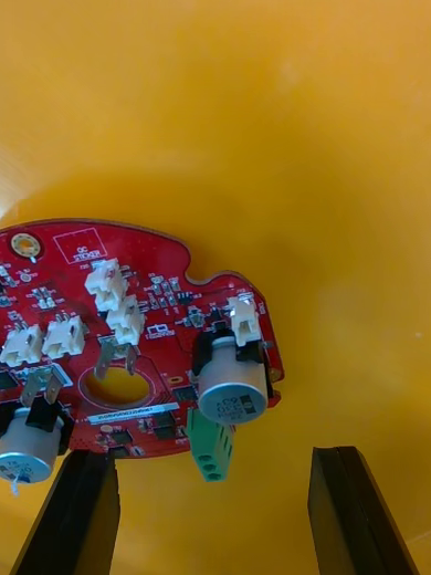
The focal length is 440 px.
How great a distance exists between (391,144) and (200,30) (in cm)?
4.7

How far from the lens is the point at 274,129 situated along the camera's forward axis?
9.2cm

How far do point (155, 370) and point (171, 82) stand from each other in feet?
0.234

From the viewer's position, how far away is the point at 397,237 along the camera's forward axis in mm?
104

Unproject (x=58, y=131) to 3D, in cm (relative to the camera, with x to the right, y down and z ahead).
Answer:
(-3.5, -3.5, 9.5)

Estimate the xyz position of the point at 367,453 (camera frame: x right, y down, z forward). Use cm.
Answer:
(5.0, 5.5, 14.6)

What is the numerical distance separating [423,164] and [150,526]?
0.527ft

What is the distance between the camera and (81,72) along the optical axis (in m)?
0.088

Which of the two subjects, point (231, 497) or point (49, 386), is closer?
point (49, 386)

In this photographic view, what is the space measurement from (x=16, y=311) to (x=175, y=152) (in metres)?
0.053

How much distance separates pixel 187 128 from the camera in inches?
3.66

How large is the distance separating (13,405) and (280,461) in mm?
86

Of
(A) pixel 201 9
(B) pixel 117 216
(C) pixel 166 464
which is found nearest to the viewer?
(A) pixel 201 9

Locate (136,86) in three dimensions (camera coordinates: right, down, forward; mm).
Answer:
(-17, -42, 89)

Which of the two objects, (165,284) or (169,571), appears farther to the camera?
(169,571)

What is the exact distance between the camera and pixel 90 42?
0.278ft

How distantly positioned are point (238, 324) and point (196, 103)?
0.049 m

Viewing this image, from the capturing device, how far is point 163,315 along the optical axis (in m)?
0.104

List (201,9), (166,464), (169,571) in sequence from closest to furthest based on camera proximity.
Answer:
(201,9) < (166,464) < (169,571)

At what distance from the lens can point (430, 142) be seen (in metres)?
0.092

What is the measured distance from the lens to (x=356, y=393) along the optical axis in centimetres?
13.2

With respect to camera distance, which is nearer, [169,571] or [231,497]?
[231,497]

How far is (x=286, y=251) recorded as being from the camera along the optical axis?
0.108m
